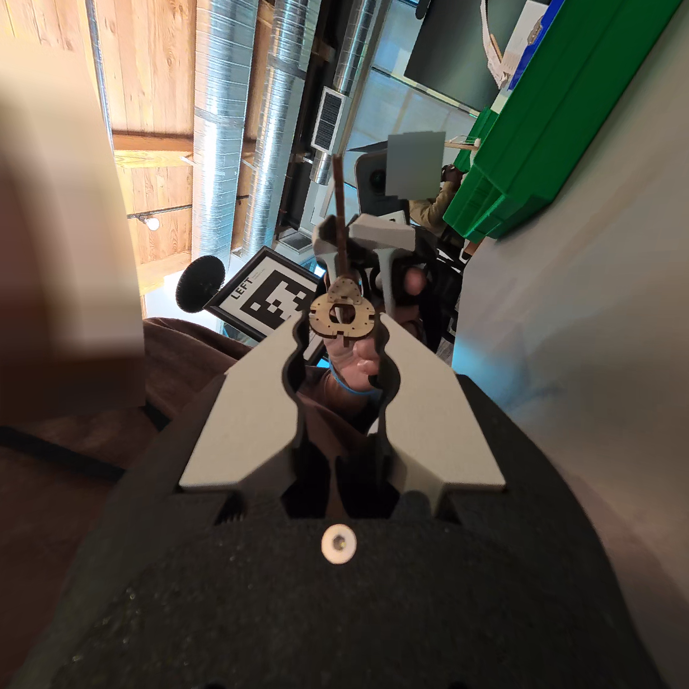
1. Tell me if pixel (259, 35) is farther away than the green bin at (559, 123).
yes
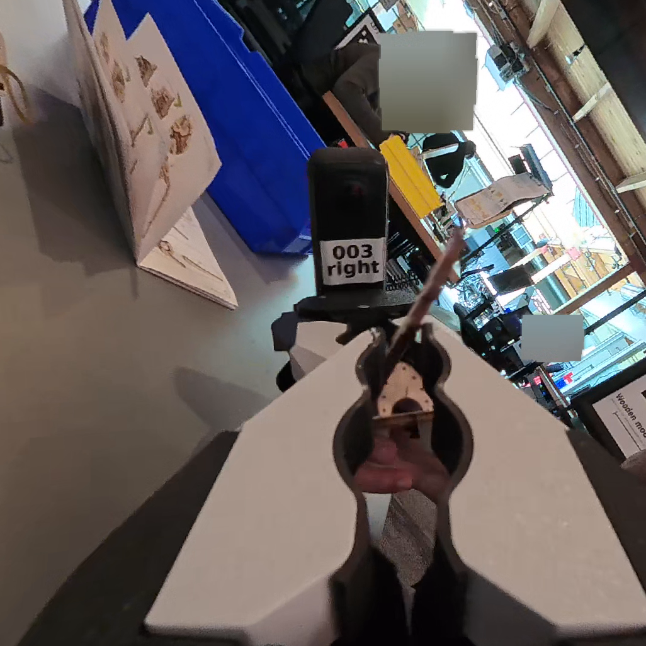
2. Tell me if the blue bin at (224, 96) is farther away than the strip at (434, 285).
yes
